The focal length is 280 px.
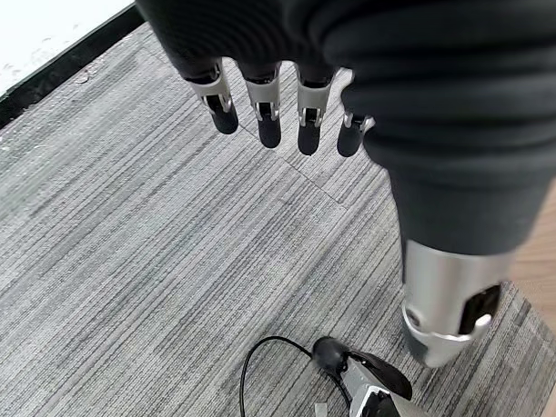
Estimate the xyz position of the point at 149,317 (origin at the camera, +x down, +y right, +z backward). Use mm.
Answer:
(203, -238, -523)

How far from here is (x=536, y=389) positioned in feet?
1.690

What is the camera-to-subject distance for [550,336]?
1.753 ft

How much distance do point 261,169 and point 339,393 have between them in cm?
46.6

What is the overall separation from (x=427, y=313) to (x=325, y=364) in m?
0.480

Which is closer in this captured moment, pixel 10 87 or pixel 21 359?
pixel 21 359

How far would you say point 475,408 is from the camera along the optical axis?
49.8 centimetres

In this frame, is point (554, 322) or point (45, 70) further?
point (45, 70)

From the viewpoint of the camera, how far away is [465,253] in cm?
6.1

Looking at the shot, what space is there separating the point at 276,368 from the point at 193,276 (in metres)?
0.231

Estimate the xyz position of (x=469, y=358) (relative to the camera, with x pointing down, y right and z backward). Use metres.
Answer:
(0.292, 0.371, -0.524)

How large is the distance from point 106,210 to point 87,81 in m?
0.311

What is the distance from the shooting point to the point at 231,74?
690 mm

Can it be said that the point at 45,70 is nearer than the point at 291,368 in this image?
No

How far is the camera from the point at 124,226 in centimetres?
57.5

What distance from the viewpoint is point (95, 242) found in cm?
56.4

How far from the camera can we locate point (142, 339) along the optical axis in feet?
1.674

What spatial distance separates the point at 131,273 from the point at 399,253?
0.533 meters

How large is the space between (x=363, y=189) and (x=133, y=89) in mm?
560

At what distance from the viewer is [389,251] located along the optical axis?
0.576 metres

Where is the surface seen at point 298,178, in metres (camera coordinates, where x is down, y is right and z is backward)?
(-0.065, 0.045, -0.620)
